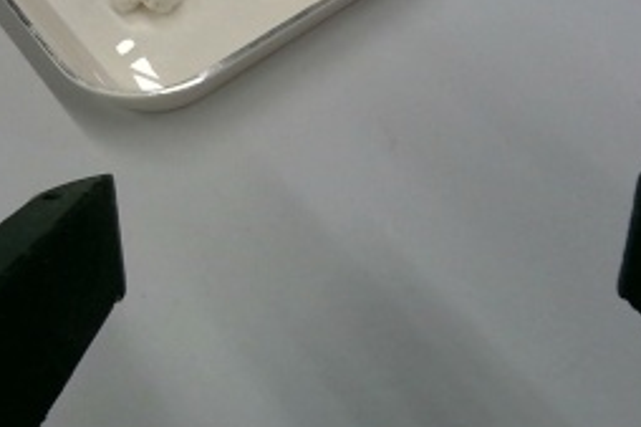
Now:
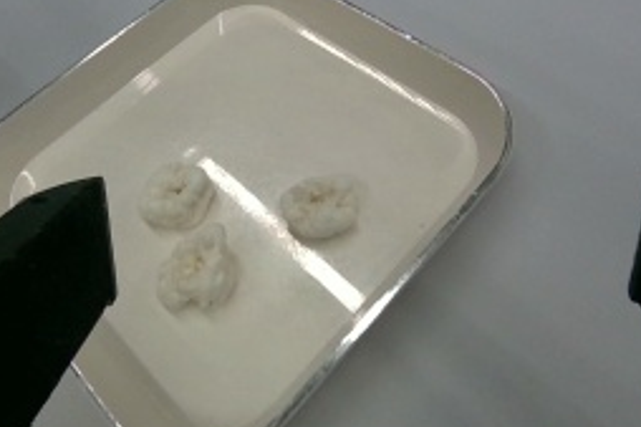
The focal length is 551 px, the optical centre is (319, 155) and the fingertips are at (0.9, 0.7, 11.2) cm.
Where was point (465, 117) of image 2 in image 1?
out of view
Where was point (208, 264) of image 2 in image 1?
out of view
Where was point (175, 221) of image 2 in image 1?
out of view
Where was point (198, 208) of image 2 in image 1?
out of view
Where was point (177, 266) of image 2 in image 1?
out of view
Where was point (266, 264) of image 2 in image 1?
out of view
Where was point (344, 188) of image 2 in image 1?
out of view
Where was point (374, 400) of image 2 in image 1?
[287, 98]
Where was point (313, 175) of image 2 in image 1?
out of view
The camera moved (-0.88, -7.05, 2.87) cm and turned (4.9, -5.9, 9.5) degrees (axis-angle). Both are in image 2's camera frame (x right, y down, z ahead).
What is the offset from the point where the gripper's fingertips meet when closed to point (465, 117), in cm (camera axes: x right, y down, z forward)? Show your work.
Same point in image 1: out of view, so can't triangulate
Estimated depth: about 19.0 cm
Right of the camera = (x - centre x) * depth / focal length = (465 - 319) * 19.0 / 551 = 5.0 cm
Down from the camera = (y - centre y) * depth / focal length = (117 - 155) * 19.0 / 551 = -1.3 cm
From the fingertips = (right, down, depth) - fingertips = (5.0, -1.3, 19.0) - (0.9, 0.7, 11.2) = (4.1, -2.0, 7.8) cm
Would closing now pinch that exact spot? no
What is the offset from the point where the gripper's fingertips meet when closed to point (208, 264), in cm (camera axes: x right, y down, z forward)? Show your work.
Same point in image 1: out of view, so can't triangulate
Estimated depth: about 16.7 cm
Right of the camera = (x - centre x) * depth / focal length = (208 - 319) * 16.7 / 551 = -3.4 cm
Down from the camera = (y - centre y) * depth / focal length = (264 - 155) * 16.7 / 551 = 3.3 cm
From the fingertips = (right, down, depth) - fingertips = (-3.4, 3.3, 16.7) - (0.9, 0.7, 11.2) = (-4.3, 2.6, 5.5) cm
Would closing now pinch that exact spot? no
